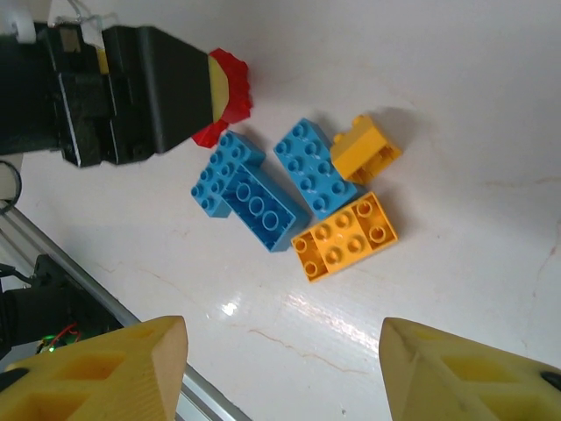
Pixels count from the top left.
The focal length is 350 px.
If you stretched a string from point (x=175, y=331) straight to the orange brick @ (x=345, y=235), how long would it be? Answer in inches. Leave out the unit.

5.4

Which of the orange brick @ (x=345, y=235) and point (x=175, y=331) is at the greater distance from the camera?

orange brick @ (x=345, y=235)

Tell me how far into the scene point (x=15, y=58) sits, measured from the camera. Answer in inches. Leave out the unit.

6.0

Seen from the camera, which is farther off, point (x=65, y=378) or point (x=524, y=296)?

point (x=524, y=296)

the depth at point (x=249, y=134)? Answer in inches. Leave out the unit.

10.9

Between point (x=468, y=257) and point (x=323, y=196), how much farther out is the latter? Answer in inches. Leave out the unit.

1.2

